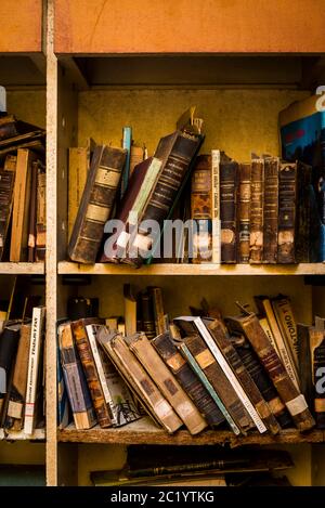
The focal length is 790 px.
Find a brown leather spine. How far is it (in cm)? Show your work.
Pixel: (274, 369)
Endpoints: (242, 316), (310, 428)
Apparent span = √((310 - 242)² + (428 - 316)²) = 131 px
Physical span ≈ 22.2 cm
Distance from the camera = focal length · physical span / apparent span = 790 · 22.2 / 131 = 133.9 cm
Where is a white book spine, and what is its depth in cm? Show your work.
Pixel: (34, 366)
Endpoints: (27, 433), (39, 307)
Apparent span = √((39 - 27)² + (433 - 307)²) = 127 px
Physical span ≈ 21.9 cm
Distance from the camera = focal length · physical span / apparent span = 790 · 21.9 / 127 = 136.2 cm
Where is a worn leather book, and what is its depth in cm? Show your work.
Pixel: (165, 189)
Endpoints: (135, 265), (186, 133)
Apparent span = √((186 - 135)² + (265 - 133)²) = 142 px
Physical span ≈ 23.9 cm
Distance from the camera = focal length · physical span / apparent span = 790 · 23.9 / 142 = 133.0 cm
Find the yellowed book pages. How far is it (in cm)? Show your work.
Pixel: (21, 206)
Endpoints: (17, 261), (25, 148)
Apparent span = √((25 - 17)² + (261 - 148)²) = 113 px
Physical span ≈ 19.9 cm
Distance from the camera = focal length · physical span / apparent span = 790 · 19.9 / 113 = 139.1 cm
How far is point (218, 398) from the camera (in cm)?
132.2
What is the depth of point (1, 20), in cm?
131.9
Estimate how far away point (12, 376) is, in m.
1.366
